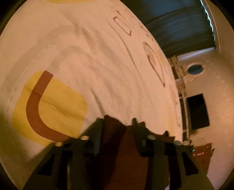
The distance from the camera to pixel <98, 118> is 10 cm.
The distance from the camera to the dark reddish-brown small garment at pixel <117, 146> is 10 cm.
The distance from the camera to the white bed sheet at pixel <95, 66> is 12 cm.
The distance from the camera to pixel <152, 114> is 22 cm.
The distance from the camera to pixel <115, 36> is 18 cm.
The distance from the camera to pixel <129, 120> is 14 cm.
